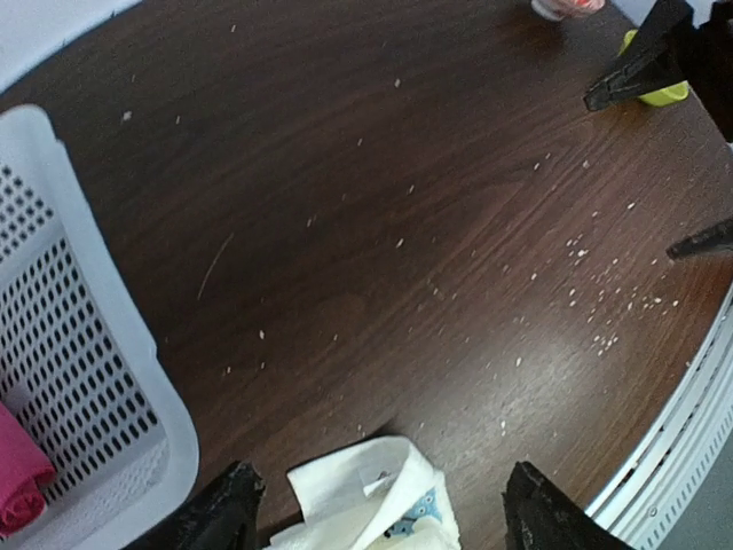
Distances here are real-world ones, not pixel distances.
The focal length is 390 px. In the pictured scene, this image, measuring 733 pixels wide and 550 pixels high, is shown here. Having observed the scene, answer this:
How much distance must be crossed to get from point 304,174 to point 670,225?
40.4 centimetres

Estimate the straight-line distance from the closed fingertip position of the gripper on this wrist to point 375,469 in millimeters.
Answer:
166

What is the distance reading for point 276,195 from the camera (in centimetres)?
28.2

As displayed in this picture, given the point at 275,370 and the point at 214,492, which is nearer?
the point at 214,492

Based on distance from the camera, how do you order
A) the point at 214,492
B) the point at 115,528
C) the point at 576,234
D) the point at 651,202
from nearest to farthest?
the point at 214,492, the point at 115,528, the point at 576,234, the point at 651,202

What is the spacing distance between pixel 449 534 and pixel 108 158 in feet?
1.328

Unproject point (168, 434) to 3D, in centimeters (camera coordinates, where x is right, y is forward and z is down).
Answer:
(-9.0, 14.3, 6.5)

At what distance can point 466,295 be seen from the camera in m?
0.291

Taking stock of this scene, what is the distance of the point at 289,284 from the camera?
27.0 centimetres

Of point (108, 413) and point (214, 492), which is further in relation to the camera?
point (108, 413)

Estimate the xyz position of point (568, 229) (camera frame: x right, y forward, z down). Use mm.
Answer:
(177, 322, -52)

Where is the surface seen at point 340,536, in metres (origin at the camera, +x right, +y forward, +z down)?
(-0.022, 0.207, 0.158)

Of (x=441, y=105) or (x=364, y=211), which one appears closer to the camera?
(x=364, y=211)

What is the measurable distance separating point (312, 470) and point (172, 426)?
0.415 ft

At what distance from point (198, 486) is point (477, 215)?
0.982 ft

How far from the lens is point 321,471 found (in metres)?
0.243

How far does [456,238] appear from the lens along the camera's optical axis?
29.9 centimetres

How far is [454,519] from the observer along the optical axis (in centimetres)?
25.2

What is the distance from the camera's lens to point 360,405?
0.261 meters

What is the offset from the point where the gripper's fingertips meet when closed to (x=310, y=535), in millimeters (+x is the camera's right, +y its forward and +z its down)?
(-44, 123, 111)

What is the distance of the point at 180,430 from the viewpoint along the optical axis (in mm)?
144

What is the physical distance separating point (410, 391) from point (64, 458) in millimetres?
275

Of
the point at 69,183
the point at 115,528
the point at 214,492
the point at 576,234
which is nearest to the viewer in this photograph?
the point at 214,492

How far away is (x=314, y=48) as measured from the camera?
1.047 feet

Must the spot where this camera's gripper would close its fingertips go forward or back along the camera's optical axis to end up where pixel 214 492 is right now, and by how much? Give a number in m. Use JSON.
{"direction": "back", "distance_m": 0.019}

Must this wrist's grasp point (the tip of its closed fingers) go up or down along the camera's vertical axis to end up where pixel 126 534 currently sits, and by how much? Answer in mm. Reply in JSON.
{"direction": "down", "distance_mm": 63}

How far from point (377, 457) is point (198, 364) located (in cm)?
14.0
